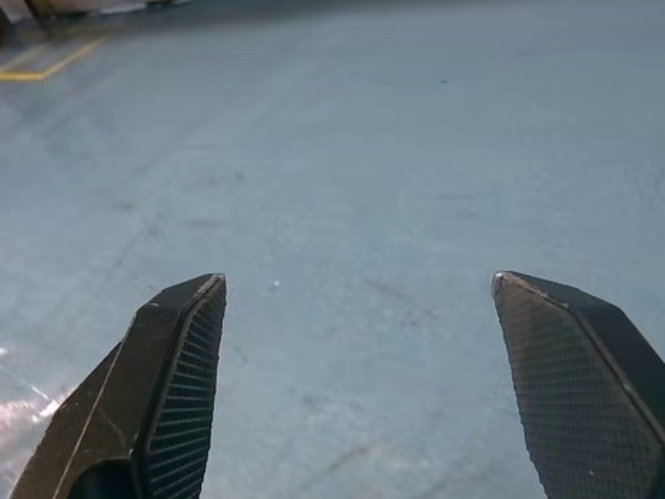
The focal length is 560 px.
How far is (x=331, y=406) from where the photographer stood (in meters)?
0.199

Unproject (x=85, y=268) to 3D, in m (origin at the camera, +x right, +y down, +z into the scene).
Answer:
(-0.143, 0.011, 0.317)

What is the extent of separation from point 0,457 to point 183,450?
199 millimetres

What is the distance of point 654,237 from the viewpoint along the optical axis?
213 millimetres

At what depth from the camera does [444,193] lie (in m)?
0.269

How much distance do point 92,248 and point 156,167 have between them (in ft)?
0.266

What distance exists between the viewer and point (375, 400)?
194 mm

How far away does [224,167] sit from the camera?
35.5 centimetres

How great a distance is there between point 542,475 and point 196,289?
6.1 centimetres

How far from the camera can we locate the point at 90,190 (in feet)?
1.283

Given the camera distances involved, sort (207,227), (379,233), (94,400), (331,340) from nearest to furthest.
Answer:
(94,400)
(331,340)
(379,233)
(207,227)

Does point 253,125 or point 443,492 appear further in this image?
point 253,125

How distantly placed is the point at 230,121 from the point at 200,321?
1.120ft

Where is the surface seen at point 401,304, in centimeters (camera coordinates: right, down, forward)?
(2.7, 2.2, 22.3)

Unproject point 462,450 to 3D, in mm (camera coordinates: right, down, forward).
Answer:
(39, 60, 171)

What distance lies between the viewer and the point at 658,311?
0.189m

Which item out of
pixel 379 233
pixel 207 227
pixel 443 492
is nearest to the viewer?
pixel 443 492

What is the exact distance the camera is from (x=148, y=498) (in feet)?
0.208

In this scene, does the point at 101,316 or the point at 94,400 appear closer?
the point at 94,400

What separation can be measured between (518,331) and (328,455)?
0.351 ft

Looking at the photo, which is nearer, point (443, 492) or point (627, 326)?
point (627, 326)

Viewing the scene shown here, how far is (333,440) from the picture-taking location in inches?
7.42

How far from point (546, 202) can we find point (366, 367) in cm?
10.9
